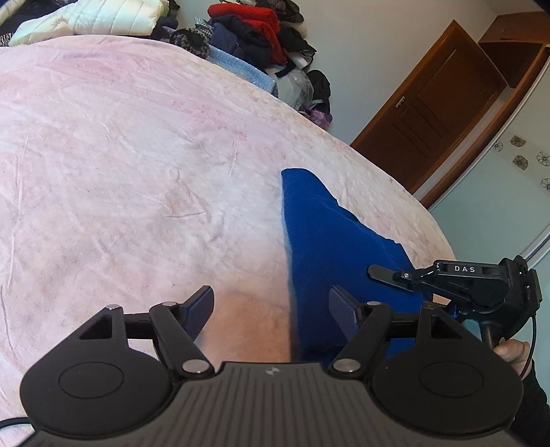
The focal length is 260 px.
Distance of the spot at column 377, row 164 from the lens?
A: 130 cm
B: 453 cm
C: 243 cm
C
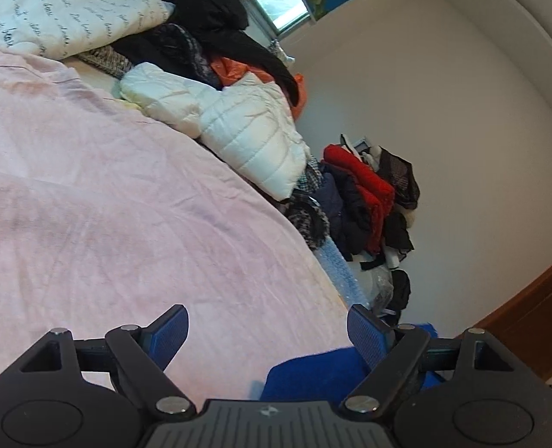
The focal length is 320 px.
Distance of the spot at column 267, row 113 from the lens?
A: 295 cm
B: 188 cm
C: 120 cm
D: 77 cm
D
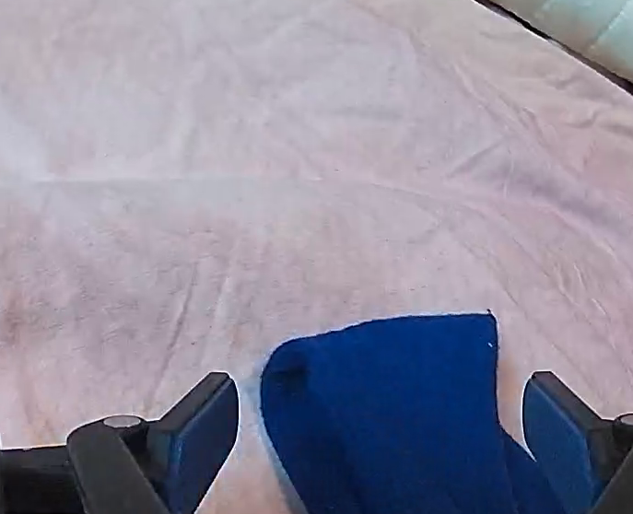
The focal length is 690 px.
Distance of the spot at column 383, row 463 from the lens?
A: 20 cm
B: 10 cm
A
